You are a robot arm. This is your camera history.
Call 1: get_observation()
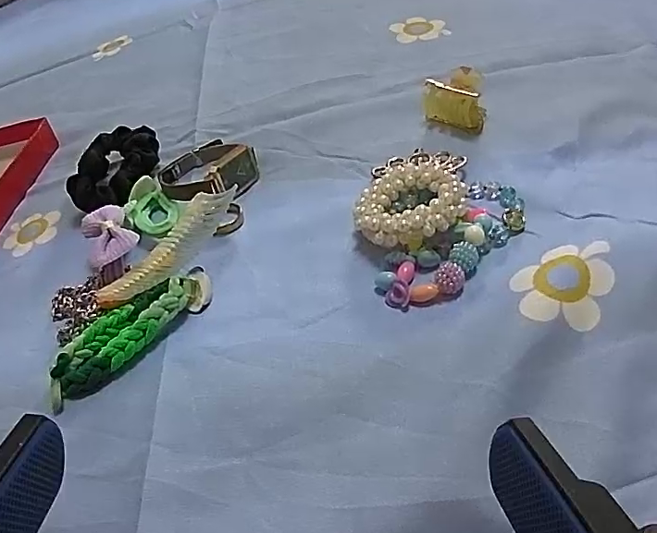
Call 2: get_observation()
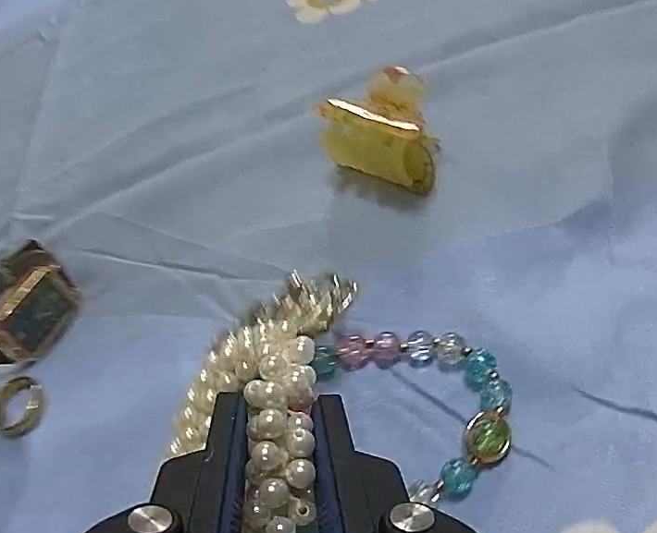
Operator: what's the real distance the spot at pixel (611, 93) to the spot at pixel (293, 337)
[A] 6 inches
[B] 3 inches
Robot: A
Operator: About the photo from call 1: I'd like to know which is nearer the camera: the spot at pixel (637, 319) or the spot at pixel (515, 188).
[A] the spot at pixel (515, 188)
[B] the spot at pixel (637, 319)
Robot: B
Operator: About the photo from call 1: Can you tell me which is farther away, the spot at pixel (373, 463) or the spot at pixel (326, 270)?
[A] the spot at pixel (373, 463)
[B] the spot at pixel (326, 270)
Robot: B
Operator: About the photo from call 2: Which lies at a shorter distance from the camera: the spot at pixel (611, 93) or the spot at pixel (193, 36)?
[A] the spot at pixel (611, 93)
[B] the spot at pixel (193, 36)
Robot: A
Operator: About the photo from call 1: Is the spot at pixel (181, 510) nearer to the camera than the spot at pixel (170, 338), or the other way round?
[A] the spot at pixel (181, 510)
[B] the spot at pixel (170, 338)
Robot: A
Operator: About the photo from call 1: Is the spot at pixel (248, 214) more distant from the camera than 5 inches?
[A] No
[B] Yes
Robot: B
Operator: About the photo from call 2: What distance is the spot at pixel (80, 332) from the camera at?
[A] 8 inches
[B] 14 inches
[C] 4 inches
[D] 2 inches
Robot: A
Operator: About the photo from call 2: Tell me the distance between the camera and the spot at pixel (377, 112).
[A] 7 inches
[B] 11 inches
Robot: A
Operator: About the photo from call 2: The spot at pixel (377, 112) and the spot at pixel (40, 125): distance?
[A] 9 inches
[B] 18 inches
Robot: A
